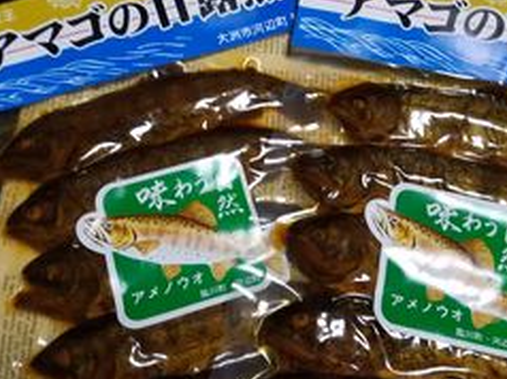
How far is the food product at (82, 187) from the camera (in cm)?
27.0
